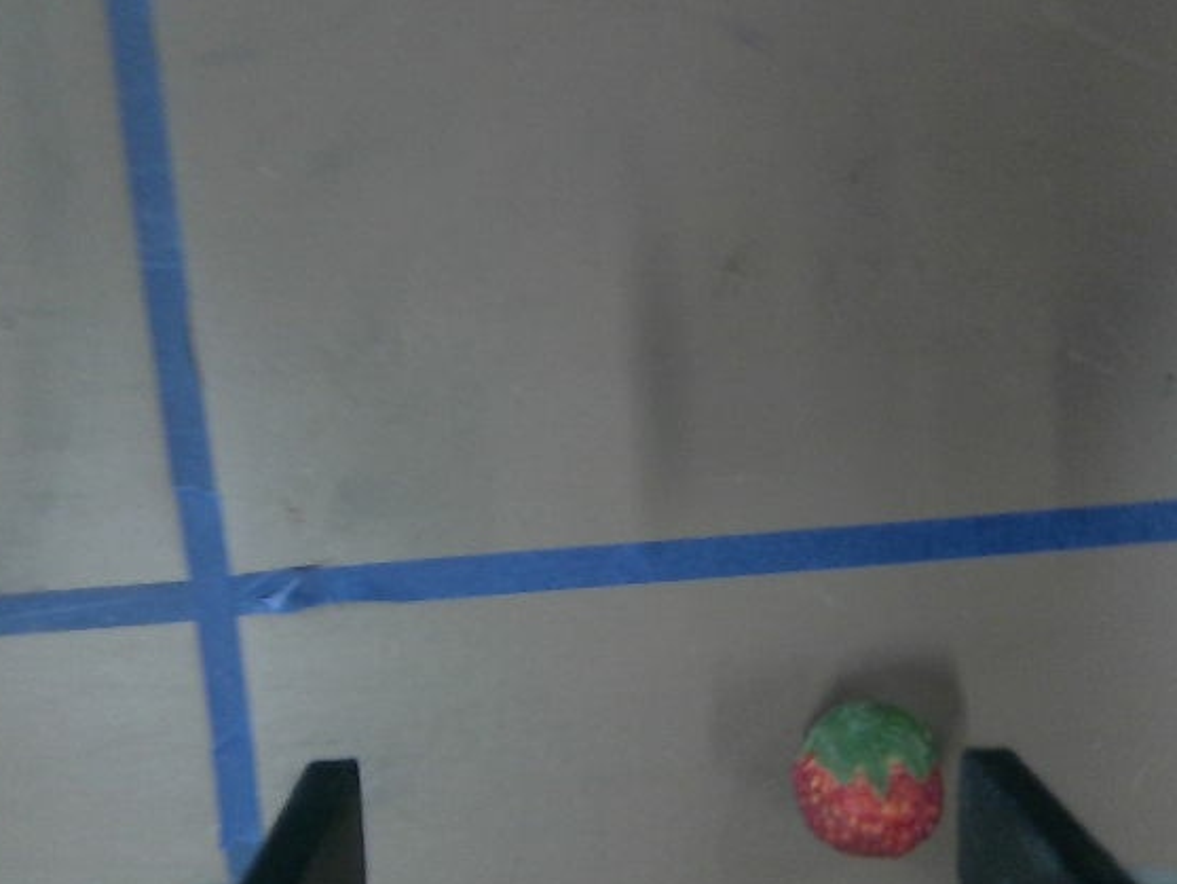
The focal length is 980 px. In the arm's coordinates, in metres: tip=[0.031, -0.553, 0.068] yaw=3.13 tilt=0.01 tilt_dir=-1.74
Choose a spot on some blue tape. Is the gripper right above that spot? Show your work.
Blue tape: at (176, 379)
Spot straight below the gripper: (635, 645)
Offset right in the picture ≈ -0.101 m
Offset up in the picture ≈ 0.064 m
Picture right, in the arm's axes = (cos(yaw), sin(yaw)) = (cos(3.13), sin(3.13)) = (-1.000, 0.012)
Picture up, in the arm's axes = (-sin(yaw), cos(yaw)) = (-0.012, -1.000)
Move = offset right × picture right + offset up × picture up = -0.101 × (-1.000, 0.012) + 0.064 × (-0.012, -1.000) = (0.100, -0.065) m
Target = tip + move = (0.031, -0.553) + (0.100, -0.065) = (0.131, -0.618) m
Distance to move = √(0.100² + (-0.065)²) = 0.119 m
Lined up (within 0.02 m)? 0.119 ≥ 0.02, so no
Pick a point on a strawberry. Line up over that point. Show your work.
Strawberry: at (865, 770)
Spot straight below the gripper: (635, 645)
Offset right in the picture ≈ 0.047 m
Offset up in the picture ≈ -0.019 m
Picture right, in the arm's axes = (cos(yaw), sin(yaw)) = (cos(3.13), sin(3.13)) = (-1.000, 0.012)
Picture up, in the arm's axes = (-sin(yaw), cos(yaw)) = (-0.012, -1.000)
Move = offset right × picture right + offset up × picture up = 0.047 × (-1.000, 0.012) + (-0.019) × (-0.012, -1.000) = (-0.047, 0.020) m
Target = tip + move = (0.031, -0.553) + (-0.047, 0.020) = (-0.016, -0.533) m
Distance to move = √((-0.047)² + 0.020²) = 0.051 m
Lined up already (within 0.02 m)? 0.051 ≥ 0.02, so no
